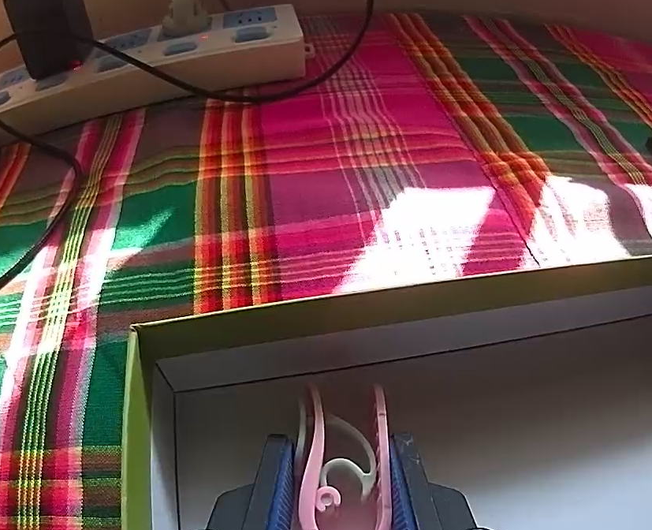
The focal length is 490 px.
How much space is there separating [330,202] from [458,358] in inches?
3.28

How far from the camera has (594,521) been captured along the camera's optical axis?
0.353ft

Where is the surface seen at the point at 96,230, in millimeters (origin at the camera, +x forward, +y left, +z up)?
(191, 97, 17)

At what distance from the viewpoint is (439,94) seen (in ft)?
0.853

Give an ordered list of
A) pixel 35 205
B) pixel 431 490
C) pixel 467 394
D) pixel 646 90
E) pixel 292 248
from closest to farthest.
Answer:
pixel 431 490, pixel 467 394, pixel 292 248, pixel 35 205, pixel 646 90

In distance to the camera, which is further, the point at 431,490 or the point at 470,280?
the point at 470,280

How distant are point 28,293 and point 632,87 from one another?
393mm

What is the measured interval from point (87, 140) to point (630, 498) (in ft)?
0.966

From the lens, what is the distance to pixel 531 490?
0.116m

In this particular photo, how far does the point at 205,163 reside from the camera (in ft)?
0.708

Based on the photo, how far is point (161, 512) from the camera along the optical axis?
0.102 meters

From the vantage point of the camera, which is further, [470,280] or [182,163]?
[182,163]

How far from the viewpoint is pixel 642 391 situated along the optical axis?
0.133m

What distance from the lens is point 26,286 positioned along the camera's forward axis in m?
0.173

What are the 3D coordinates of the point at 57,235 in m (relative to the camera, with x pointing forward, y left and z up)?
(0.193, 0.118, 0.016)

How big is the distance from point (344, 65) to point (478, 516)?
259 mm

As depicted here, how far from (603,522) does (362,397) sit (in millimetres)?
81

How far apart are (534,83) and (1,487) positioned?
34.3cm

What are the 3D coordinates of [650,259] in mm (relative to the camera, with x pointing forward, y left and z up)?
(125, -99, 5)

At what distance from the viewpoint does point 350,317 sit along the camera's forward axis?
124mm

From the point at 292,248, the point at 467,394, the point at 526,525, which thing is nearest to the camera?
the point at 526,525

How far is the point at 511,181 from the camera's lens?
0.673ft

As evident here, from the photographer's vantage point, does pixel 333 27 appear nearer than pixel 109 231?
No
